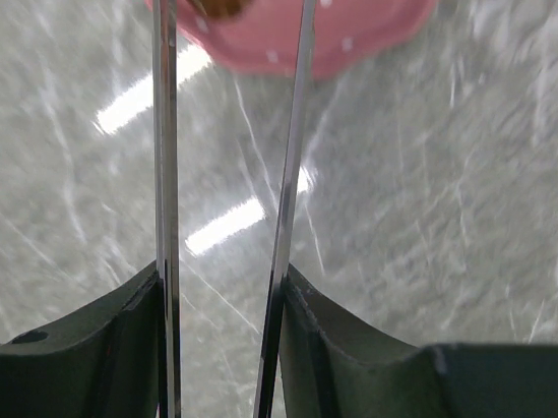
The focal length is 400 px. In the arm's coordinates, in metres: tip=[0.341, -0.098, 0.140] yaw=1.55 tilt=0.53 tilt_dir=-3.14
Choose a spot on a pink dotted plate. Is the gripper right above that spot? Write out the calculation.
Pink dotted plate: at (369, 11)
Going straight down, the gripper lands at: (237, 176)
Gap right in the picture ≈ 0.076 m
Gap up in the picture ≈ 0.101 m
Picture right, in the arm's axes = (cos(yaw), sin(yaw)) = (cos(1.55), sin(1.55)) = (0.021, 1.000)
Picture up, in the arm's axes = (-sin(yaw), cos(yaw)) = (-1.000, 0.021)
Move = gap right × picture right + gap up × picture up = 0.076 × (0.021, 1.000) + 0.101 × (-1.000, 0.021) = (-0.099, 0.078) m
Goal = tip + move = (0.341, -0.098) + (-0.099, 0.078) = (0.242, -0.020) m
Length of the move = √((-0.099)² + 0.078²) = 0.126 m
Lined up (within 0.02 m)? 0.126 ≥ 0.02, so no
